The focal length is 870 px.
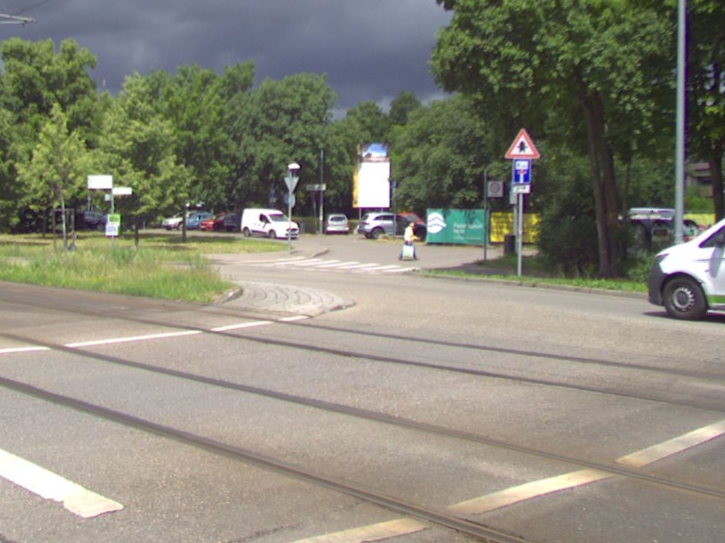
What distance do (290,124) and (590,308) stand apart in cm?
4680

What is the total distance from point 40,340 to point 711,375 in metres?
6.60

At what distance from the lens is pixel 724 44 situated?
24677mm

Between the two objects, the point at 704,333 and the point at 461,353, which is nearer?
the point at 461,353

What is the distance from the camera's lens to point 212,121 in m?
47.1

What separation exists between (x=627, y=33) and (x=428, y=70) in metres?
5.25

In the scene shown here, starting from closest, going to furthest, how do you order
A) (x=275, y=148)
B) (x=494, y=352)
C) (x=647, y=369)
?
(x=647, y=369), (x=494, y=352), (x=275, y=148)

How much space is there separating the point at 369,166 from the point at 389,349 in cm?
5476

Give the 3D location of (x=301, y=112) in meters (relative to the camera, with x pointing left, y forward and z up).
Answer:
(4.17, 60.05, 10.63)

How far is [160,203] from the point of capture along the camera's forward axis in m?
40.4

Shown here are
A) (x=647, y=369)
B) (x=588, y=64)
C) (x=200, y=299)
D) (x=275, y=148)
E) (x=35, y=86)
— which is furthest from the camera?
(x=275, y=148)

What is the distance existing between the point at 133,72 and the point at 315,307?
31.5m

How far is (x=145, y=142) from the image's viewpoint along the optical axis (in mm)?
40451

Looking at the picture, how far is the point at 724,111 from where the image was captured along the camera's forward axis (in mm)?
25265

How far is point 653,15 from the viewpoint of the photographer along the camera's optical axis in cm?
2400

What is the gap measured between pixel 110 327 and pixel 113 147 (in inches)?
1290

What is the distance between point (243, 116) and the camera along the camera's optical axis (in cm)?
6149

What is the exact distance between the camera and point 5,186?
43169mm

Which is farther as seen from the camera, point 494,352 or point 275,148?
point 275,148

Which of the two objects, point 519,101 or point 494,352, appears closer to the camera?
point 494,352

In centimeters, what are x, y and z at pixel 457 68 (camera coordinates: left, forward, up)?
(-267, 2619, 575)

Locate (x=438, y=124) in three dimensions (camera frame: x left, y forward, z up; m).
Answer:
(-4.07, 50.36, 8.02)

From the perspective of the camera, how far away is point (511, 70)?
2531 cm
